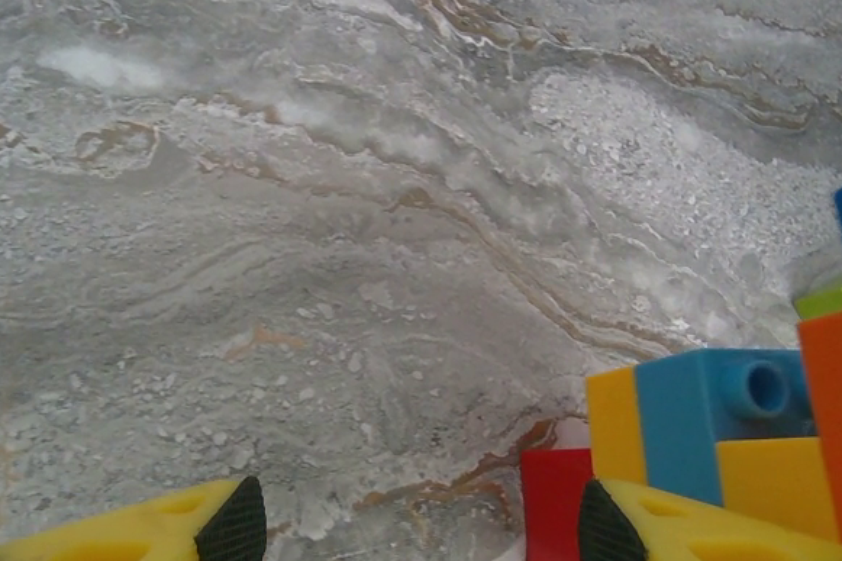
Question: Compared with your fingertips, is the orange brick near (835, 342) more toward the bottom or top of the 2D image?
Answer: top

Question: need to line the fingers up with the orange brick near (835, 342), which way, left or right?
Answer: right

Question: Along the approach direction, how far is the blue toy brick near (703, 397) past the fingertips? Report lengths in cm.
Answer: 0.9

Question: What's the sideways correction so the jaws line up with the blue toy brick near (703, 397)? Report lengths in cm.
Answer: right 4.7

